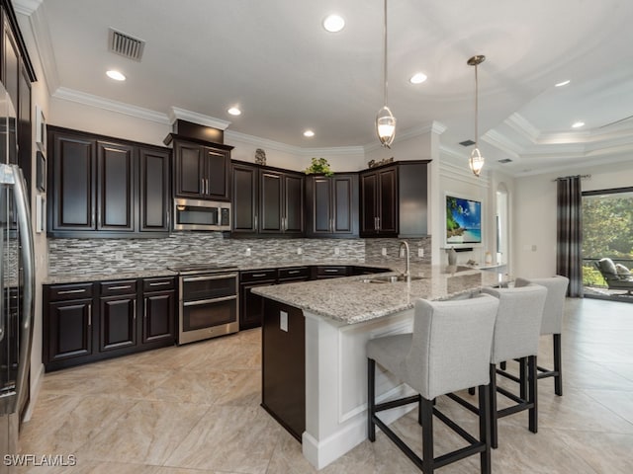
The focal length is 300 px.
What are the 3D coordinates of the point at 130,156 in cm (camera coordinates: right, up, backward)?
(-220, 95, -350)

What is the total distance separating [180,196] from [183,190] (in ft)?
0.29

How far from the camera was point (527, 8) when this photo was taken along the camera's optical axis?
2195mm

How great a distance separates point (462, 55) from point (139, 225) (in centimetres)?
388

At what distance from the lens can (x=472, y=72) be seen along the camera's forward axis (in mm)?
3023

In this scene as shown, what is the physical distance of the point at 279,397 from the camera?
6.87 feet

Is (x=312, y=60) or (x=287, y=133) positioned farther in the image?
(x=287, y=133)

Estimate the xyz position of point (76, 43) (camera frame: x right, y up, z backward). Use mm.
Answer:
(-2099, 1692, -2596)

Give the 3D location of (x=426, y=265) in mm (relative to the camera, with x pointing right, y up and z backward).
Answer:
(1552, -397, -4176)

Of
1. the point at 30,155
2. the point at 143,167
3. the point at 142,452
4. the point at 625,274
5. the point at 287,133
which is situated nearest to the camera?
the point at 142,452

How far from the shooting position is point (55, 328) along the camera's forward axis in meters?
2.88

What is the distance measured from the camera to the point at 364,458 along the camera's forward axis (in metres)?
1.75

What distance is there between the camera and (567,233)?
6.41 metres

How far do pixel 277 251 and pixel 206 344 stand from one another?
1.98 m

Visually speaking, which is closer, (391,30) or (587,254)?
(391,30)

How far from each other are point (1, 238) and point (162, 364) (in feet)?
8.10

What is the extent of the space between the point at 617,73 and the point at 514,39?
1.86 m

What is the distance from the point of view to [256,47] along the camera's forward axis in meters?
2.64

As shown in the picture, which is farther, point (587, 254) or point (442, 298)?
point (587, 254)

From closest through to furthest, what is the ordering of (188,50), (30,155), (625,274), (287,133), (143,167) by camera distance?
(30,155) → (188,50) → (143,167) → (287,133) → (625,274)

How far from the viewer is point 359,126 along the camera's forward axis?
14.8 ft

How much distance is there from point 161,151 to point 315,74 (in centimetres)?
212

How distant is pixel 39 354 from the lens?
2693 mm
